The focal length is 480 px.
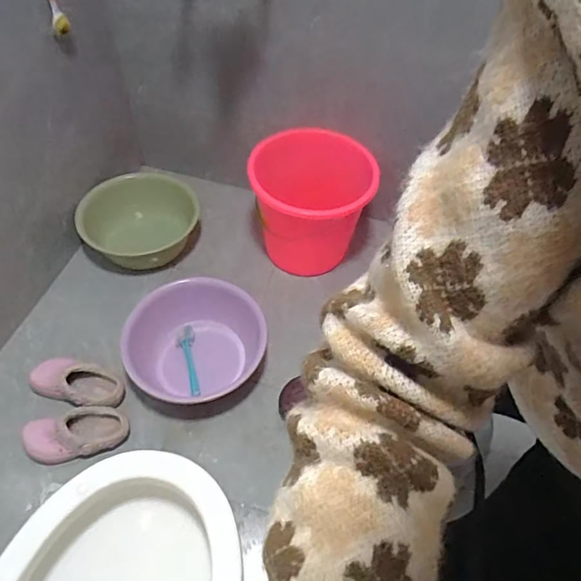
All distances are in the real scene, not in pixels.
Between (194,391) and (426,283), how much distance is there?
1114mm

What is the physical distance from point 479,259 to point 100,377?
1.149 metres

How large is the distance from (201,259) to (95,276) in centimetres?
31.1

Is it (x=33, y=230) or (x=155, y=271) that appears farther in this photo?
(x=155, y=271)

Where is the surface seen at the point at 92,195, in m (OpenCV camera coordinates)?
(-0.583, -0.280, 1.400)

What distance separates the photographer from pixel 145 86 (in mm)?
1403

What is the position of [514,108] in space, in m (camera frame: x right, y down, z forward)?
(0.083, -0.067, 0.176)

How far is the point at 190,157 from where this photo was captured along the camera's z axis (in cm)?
162.1

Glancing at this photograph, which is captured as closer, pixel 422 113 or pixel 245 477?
pixel 245 477

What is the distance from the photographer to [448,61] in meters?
1.256

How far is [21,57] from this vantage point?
109.2cm

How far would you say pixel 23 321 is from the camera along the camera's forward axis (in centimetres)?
125.6

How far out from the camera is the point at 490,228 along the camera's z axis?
186mm

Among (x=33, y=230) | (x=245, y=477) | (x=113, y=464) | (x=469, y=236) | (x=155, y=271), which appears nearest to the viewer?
(x=469, y=236)

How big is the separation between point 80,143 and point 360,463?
138.5 cm

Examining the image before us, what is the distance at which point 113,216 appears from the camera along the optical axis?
4.622ft

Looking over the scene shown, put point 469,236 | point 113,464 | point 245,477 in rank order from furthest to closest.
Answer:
point 245,477 → point 113,464 → point 469,236

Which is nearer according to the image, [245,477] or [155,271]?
[245,477]

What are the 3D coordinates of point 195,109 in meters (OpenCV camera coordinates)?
(-0.305, -0.581, 1.529)

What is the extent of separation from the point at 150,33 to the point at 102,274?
0.677m

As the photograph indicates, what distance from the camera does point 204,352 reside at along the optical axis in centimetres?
129.4

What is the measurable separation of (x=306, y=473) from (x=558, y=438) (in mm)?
252

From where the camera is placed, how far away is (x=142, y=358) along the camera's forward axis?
1233mm
